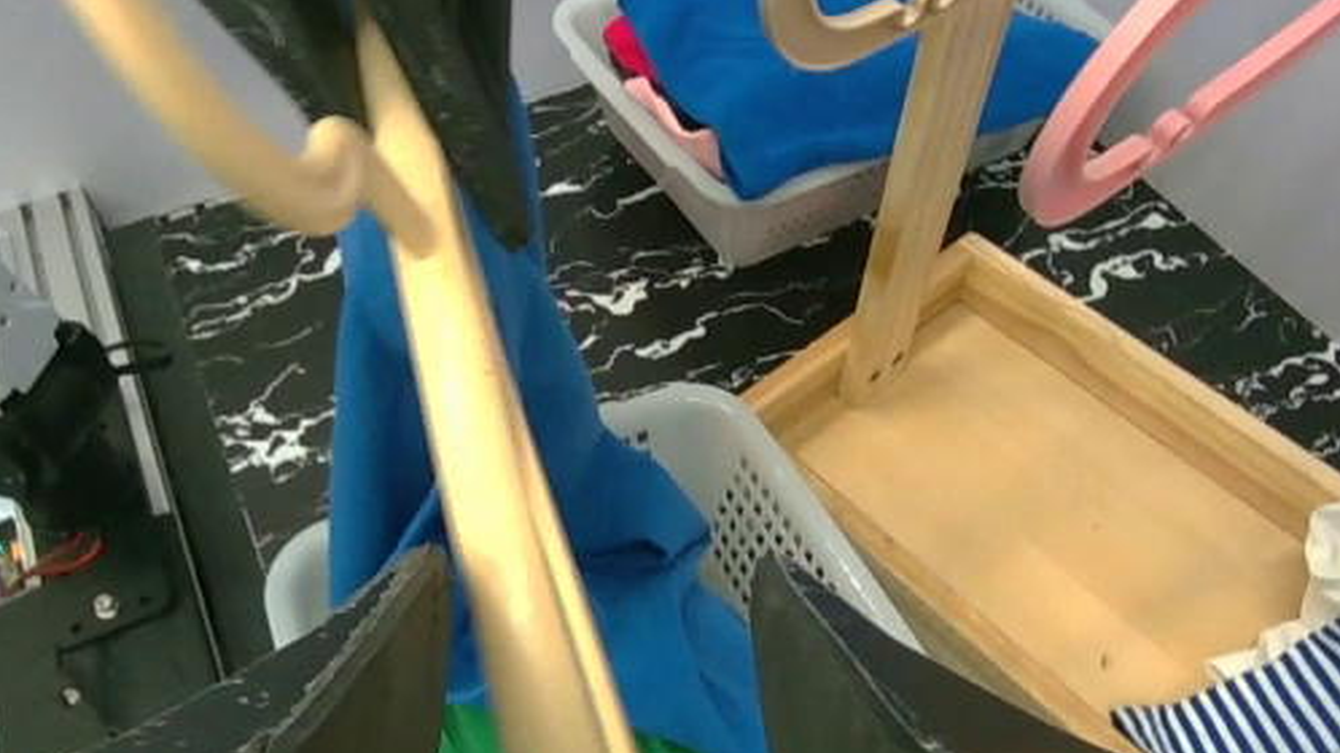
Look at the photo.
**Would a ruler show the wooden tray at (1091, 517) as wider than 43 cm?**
No.

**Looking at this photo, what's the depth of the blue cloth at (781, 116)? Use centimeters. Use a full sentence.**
Along the camera's viewing axis, the blue cloth at (781, 116) is 65.8 cm out.

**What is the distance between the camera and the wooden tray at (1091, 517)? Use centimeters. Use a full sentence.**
The wooden tray at (1091, 517) is at a depth of 62.9 cm.

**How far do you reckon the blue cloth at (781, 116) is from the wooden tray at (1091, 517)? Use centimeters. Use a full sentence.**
Measured in 3D, the distance from the blue cloth at (781, 116) to the wooden tray at (1091, 517) is 30.9 cm.

